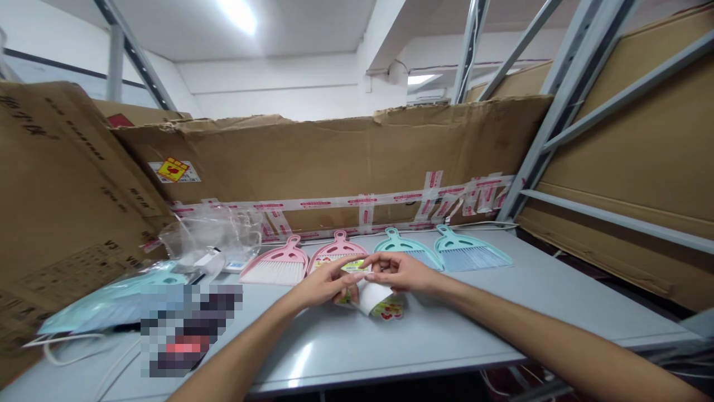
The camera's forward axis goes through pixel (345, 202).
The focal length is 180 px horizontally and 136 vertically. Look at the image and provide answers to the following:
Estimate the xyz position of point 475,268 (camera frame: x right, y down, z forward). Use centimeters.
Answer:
(31.9, 21.6, 43.7)

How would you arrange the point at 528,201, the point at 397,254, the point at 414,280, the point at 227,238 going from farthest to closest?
the point at 528,201 > the point at 227,238 > the point at 397,254 > the point at 414,280

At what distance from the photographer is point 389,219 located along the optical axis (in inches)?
23.11

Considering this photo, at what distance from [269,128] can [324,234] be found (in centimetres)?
43.2

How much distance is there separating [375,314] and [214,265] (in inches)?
16.31

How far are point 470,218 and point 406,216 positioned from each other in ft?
0.824

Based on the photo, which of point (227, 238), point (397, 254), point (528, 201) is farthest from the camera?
point (528, 201)

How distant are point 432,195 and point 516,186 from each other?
10.49 inches

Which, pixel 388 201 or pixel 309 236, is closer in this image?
pixel 388 201

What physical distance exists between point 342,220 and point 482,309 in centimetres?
40.0

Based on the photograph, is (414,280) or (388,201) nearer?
(414,280)

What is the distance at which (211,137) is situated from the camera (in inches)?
15.20

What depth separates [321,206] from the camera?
50.8 cm

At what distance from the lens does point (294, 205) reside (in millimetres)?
507

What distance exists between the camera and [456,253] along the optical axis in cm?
48.3

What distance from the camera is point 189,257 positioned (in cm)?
49.4

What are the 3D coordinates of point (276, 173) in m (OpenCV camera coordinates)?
(-0.174, -0.093, 0.444)

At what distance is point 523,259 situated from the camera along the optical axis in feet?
1.492

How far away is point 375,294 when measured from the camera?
315 millimetres

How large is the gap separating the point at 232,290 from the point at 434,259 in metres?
0.508

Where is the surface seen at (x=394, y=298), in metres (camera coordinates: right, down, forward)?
(0.104, 0.274, 0.379)

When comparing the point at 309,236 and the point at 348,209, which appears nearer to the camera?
the point at 348,209

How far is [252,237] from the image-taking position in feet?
1.625
